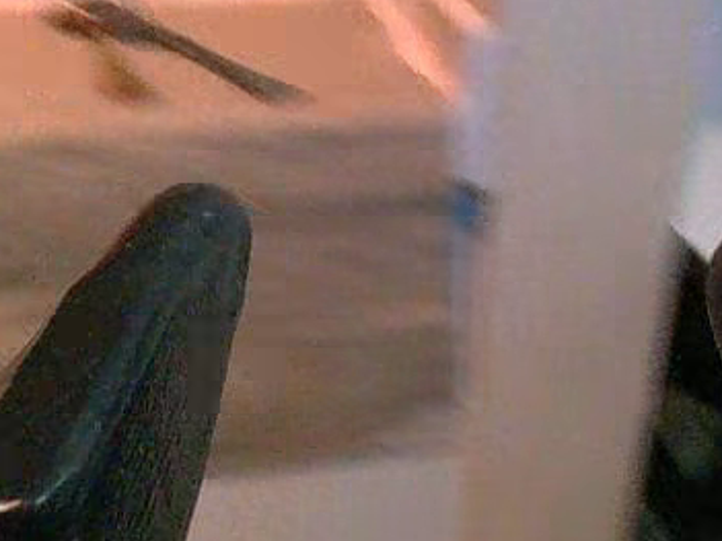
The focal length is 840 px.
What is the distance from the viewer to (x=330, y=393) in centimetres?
39.3

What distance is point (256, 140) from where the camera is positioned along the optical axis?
324 millimetres

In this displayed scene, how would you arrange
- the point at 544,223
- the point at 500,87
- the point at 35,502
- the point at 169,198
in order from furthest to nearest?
1. the point at 544,223
2. the point at 500,87
3. the point at 169,198
4. the point at 35,502

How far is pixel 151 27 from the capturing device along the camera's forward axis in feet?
1.478

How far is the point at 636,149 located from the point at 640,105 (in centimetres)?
2.0

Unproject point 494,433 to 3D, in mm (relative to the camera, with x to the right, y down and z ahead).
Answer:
(67, 81, 425)

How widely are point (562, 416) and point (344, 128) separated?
0.194 m

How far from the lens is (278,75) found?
37.4 cm

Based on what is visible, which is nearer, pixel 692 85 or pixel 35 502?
pixel 35 502

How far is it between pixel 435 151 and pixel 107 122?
12.9cm

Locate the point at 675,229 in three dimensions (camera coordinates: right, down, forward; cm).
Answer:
(14.3, -1.8, 37.0)

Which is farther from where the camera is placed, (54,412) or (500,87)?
(500,87)

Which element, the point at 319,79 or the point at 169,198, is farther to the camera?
the point at 319,79

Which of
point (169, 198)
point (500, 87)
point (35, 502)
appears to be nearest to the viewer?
point (35, 502)

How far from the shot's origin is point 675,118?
339 mm

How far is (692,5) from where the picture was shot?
31.3 cm

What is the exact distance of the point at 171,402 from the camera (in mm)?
76

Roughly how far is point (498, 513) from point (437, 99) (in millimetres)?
236

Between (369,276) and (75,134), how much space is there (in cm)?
13.0

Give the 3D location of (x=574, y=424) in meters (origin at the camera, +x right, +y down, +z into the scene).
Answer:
(0.109, 0.078, 0.427)

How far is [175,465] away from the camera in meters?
0.079

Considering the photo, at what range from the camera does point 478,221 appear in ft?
1.161
